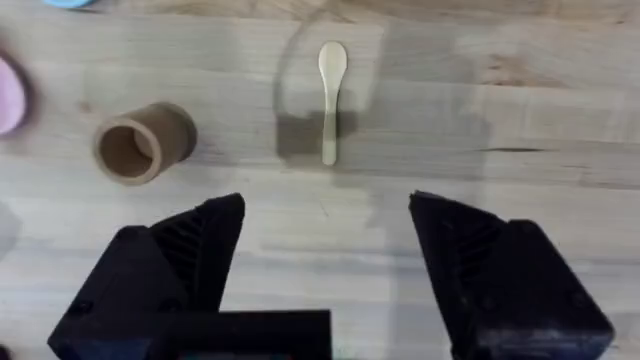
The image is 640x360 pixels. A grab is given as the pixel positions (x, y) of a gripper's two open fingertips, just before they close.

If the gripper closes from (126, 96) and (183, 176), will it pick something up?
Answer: Yes

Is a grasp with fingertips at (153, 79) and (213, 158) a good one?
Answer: No

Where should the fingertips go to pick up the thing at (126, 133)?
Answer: [[121, 101], [171, 181]]

